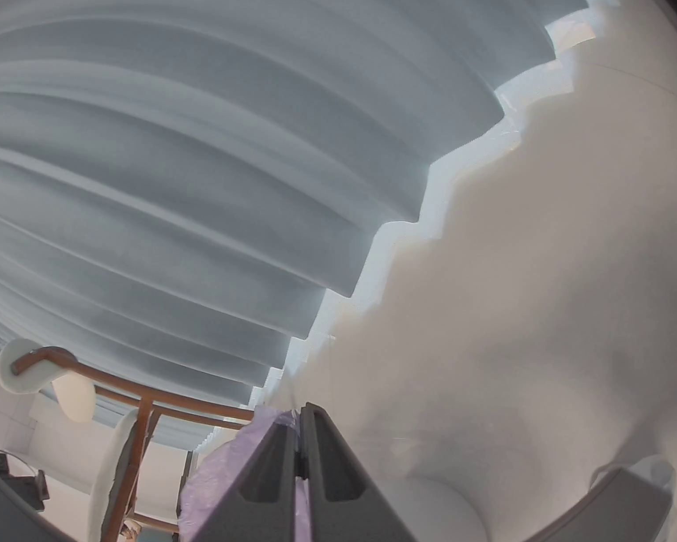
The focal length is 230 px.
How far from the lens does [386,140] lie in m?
0.384

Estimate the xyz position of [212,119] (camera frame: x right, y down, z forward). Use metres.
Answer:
(-0.204, -0.267, 0.319)

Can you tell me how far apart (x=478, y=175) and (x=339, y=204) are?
0.263m

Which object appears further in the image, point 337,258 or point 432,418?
point 337,258

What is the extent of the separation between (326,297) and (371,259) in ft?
0.578

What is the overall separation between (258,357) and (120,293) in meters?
0.471

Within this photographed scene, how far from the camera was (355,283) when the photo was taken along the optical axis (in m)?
0.537

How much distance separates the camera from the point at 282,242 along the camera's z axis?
45.5cm

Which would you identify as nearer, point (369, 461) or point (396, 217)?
point (369, 461)

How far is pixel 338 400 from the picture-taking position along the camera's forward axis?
1.375ft

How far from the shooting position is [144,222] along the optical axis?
16.61 inches

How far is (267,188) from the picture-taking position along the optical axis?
0.427m

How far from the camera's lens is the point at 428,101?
0.323 m

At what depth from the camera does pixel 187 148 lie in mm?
351

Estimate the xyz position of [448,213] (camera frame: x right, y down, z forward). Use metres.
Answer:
(0.188, -0.100, 0.377)

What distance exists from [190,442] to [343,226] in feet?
7.658

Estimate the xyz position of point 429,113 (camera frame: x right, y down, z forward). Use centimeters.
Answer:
(15.9, -26.5, 34.2)

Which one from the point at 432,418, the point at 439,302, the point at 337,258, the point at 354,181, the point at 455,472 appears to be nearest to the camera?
the point at 455,472

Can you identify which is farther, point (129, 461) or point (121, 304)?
point (121, 304)

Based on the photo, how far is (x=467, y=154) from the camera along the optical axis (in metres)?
0.373

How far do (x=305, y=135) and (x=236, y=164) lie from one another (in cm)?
15.3

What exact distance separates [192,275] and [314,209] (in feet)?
1.074

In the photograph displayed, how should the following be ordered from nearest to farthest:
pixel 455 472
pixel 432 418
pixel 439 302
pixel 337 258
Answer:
pixel 455 472
pixel 432 418
pixel 439 302
pixel 337 258
